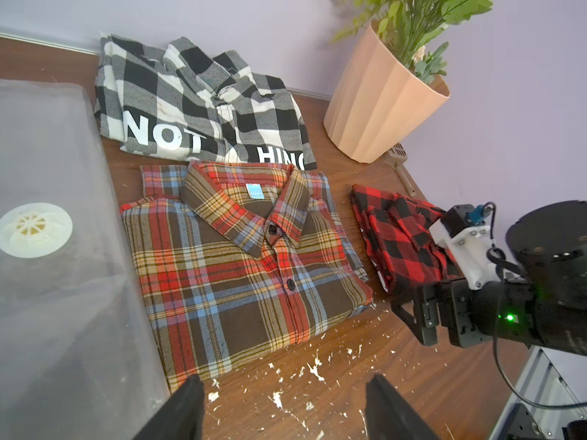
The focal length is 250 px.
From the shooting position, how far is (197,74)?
1.278 ft

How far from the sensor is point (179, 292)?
9.24 inches

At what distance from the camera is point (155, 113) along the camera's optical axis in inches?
12.14

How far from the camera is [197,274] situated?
251 mm

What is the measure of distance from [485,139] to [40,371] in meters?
0.789

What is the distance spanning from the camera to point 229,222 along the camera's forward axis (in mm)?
287

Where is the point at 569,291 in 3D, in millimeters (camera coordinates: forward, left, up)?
(180, -194, -47)

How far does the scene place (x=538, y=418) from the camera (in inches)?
17.14

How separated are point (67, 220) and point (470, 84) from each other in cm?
76.7

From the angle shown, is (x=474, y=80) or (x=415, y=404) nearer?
(x=415, y=404)

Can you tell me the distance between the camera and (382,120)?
19.02 inches

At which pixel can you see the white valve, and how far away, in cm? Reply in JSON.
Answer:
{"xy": [32, 230], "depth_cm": 21.8}

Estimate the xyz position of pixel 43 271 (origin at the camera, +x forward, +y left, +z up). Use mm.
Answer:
(208, 223, -43)

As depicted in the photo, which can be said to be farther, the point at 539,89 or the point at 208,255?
the point at 539,89

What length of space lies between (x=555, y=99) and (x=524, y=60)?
92 mm

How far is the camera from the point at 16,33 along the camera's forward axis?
31.8cm

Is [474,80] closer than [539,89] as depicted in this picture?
No

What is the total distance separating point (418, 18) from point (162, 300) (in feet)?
1.749
